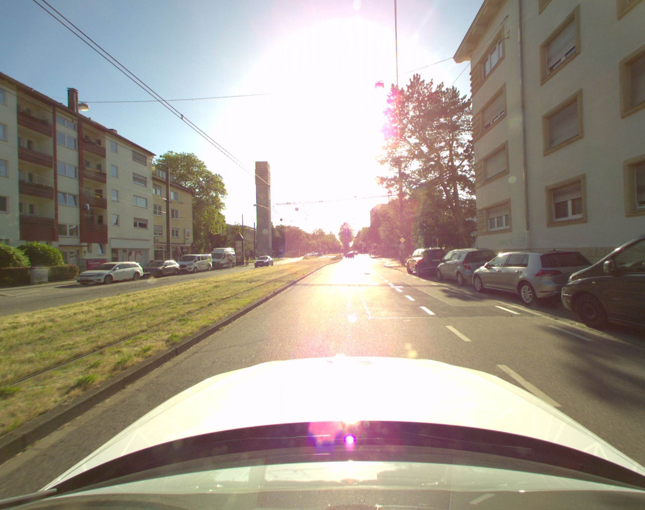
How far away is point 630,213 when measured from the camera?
7968 mm

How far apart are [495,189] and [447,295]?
1024 centimetres

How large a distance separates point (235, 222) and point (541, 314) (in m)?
79.6

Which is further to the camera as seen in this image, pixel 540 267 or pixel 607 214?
pixel 607 214

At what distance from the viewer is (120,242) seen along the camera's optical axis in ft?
112

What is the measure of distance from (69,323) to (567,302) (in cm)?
1053

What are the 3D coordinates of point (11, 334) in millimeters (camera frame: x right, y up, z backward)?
(-5503, -1391, -5531)

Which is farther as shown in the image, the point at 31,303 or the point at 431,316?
the point at 31,303

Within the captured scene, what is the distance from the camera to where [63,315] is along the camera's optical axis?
24.2 feet

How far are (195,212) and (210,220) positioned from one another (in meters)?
3.12

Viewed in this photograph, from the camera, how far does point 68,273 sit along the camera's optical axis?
23006mm

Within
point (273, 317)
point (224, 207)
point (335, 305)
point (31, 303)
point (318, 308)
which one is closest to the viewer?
point (273, 317)

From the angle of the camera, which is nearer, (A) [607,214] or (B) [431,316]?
(B) [431,316]

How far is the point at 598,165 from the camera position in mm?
8988

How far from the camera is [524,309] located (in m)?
6.66

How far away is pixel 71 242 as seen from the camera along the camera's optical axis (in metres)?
28.9

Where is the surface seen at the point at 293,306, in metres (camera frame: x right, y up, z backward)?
(-0.80, -1.44, -8.17)

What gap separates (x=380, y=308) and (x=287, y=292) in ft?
15.5

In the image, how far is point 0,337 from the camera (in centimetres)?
540

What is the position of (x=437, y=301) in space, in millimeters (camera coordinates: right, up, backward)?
(3481, -1363, -8161)

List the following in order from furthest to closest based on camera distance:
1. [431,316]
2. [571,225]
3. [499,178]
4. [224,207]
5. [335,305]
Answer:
[224,207]
[499,178]
[571,225]
[335,305]
[431,316]

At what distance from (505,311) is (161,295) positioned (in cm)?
1075

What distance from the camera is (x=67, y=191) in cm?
2864
